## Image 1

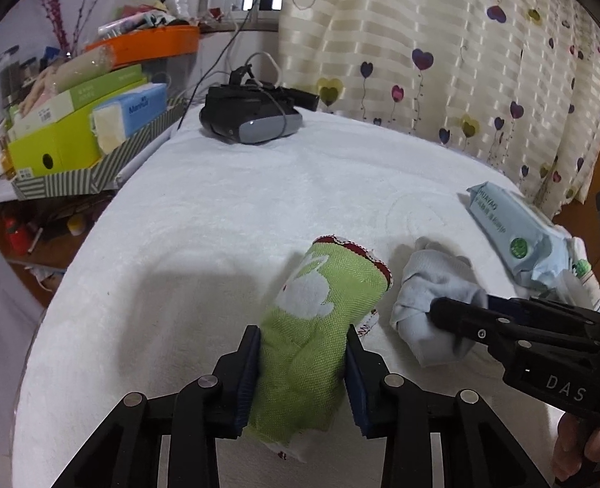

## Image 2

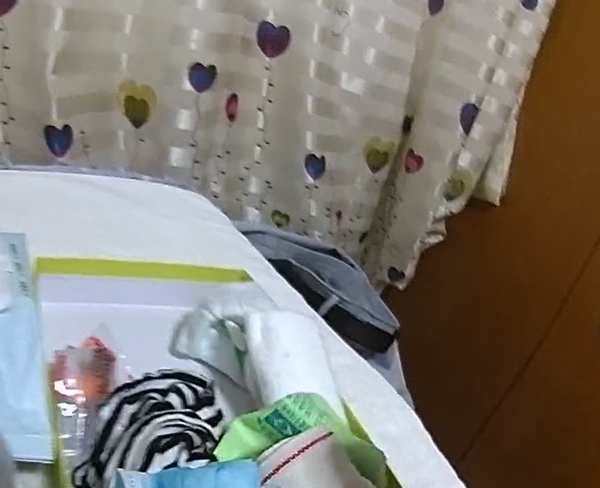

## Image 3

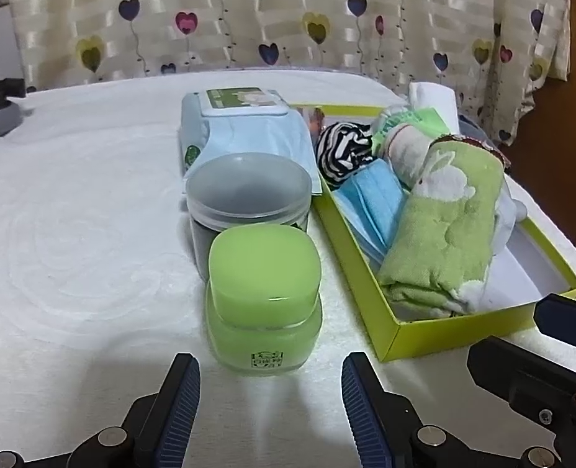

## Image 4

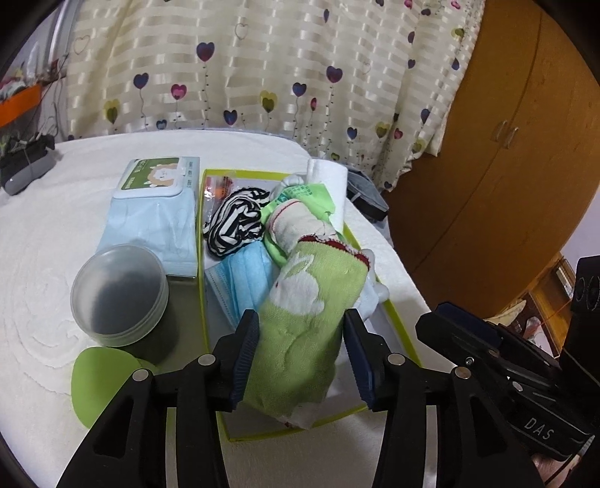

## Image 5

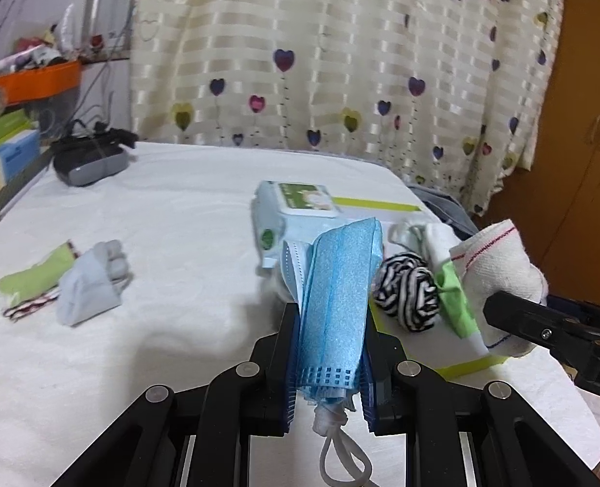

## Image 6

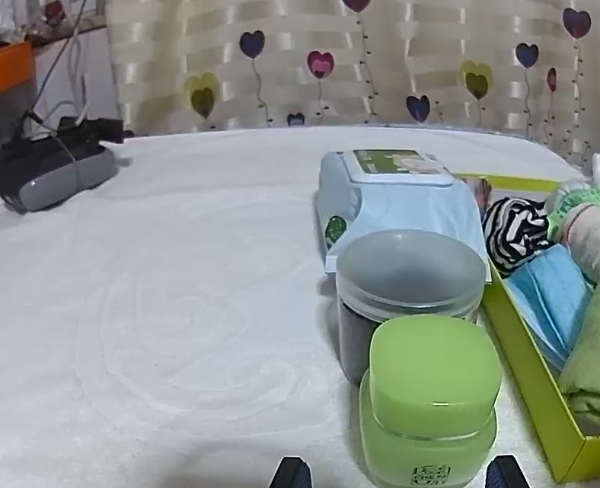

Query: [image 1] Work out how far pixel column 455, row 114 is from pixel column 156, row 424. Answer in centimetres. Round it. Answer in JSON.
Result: {"value_cm": 84}
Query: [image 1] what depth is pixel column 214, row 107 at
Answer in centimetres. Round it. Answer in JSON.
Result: {"value_cm": 29}
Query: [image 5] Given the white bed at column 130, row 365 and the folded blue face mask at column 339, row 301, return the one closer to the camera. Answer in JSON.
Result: {"value": "folded blue face mask"}
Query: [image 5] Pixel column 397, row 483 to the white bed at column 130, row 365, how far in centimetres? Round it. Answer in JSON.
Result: {"value_cm": 23}
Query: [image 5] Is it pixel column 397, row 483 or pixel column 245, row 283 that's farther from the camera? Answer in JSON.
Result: {"value": "pixel column 245, row 283"}
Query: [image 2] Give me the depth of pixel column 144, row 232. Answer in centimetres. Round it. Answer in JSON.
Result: {"value_cm": 47}
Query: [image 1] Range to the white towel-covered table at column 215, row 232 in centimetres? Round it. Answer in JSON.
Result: {"value_cm": 20}
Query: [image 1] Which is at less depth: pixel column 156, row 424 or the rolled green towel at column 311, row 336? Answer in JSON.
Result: {"value": "pixel column 156, row 424"}
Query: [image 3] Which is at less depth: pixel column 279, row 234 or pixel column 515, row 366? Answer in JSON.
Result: {"value": "pixel column 515, row 366"}
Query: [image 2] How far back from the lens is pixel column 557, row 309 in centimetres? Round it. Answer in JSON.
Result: {"value_cm": 89}
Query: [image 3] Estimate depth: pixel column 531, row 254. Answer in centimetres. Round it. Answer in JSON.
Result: {"value_cm": 25}
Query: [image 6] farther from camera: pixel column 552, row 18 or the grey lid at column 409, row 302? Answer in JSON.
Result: {"value": "pixel column 552, row 18"}
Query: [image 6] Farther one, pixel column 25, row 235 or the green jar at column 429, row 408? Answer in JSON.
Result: {"value": "pixel column 25, row 235"}
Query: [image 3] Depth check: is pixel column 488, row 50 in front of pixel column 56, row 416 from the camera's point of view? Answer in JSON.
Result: {"value": false}
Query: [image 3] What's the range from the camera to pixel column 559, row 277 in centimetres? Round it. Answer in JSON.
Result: {"value_cm": 22}
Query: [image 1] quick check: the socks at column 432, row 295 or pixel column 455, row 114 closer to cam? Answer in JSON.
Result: {"value": "socks at column 432, row 295"}
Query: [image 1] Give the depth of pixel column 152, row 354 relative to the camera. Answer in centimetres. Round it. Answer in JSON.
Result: {"value_cm": 12}
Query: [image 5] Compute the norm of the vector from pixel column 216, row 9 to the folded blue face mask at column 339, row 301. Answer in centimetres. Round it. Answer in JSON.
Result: {"value_cm": 74}
